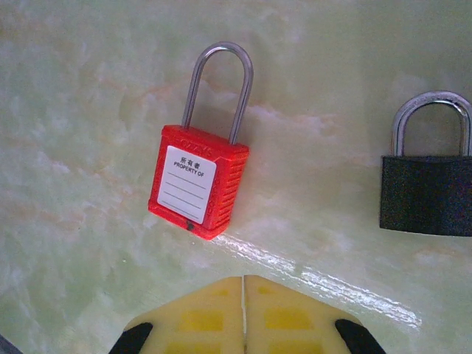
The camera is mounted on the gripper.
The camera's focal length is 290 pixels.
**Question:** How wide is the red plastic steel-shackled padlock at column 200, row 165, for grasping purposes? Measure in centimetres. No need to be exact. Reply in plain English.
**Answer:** It measures about 4 centimetres.

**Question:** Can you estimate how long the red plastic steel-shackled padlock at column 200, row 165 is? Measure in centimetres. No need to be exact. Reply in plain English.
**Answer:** I'd guess 9 centimetres.

